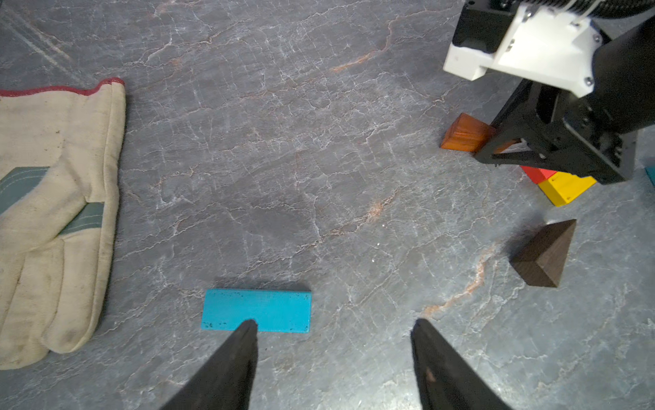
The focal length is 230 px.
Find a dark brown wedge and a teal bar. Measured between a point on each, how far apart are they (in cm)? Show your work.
Dark brown wedge: at (542, 254), depth ≈ 20.0 cm
Teal bar: at (257, 309), depth ≈ 19.5 cm
Gap across the image ≈ 25.0 cm
Depth gap = 20.0 - 19.5 = 0.5 cm
Straight-line distance = √(gap across the image² + depth gap²) = √(25.0² + 0.5²) = 25.0 cm
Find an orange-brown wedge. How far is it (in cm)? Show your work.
Pixel: (464, 133)
Edge pixels: (449, 128), (483, 145)
Span in the image = √((483 - 449)² + (145 - 128)²) = 38 px
Physical span ≈ 3.8 cm
Depth = focal length × physical span / span in the image = 230 × 3.8 / 38 = 23.0 cm
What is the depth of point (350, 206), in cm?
23.5
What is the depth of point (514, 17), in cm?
13.7
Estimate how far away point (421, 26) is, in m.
0.302
